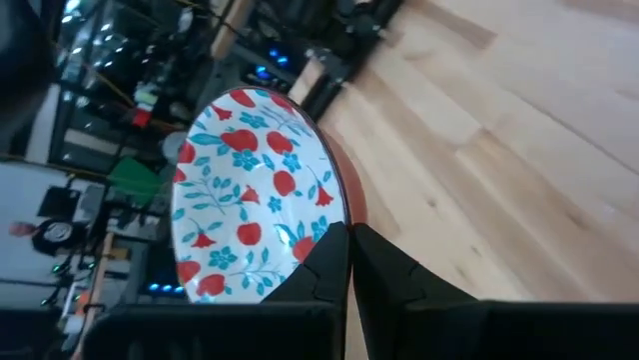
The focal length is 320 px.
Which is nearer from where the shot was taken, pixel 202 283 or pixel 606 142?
pixel 202 283

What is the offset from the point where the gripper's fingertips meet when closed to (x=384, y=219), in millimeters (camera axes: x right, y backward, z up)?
(76, -331, -30)

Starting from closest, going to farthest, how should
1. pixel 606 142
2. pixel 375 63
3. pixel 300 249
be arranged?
1. pixel 300 249
2. pixel 606 142
3. pixel 375 63

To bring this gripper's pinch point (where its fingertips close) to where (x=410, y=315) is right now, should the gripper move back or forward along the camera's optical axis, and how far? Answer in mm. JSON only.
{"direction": "back", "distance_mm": 54}

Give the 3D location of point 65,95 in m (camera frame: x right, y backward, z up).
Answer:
(-3.146, -3.926, 1.076)

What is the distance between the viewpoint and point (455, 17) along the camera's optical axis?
44.2 centimetres

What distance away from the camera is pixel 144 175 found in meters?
4.31

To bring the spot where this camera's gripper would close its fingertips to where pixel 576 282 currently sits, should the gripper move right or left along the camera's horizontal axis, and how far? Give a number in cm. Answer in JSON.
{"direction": "right", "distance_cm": 19.5}

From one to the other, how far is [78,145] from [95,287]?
84.72 inches

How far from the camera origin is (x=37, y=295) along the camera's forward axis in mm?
3412

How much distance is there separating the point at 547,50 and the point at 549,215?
0.17m

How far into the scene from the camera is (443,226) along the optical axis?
14.43 inches

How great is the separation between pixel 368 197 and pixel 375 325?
40.5cm

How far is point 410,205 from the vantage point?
413mm

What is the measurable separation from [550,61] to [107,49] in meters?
4.75

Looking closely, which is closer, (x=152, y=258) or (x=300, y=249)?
(x=300, y=249)

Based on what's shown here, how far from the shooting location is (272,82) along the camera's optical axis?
2.50 metres

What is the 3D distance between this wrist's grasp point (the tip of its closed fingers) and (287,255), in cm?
6.3

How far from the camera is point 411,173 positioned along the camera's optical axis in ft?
1.40

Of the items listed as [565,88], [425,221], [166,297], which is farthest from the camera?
[166,297]

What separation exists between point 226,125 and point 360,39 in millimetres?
480

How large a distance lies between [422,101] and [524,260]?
0.801ft

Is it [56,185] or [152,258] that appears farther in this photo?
[56,185]

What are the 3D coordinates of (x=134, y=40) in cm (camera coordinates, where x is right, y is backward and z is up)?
(-226.5, -387.1, 172.3)

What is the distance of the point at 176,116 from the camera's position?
437.2 centimetres

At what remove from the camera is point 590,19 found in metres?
0.30

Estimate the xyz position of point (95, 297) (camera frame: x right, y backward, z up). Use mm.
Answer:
(-2038, -2880, -1028)
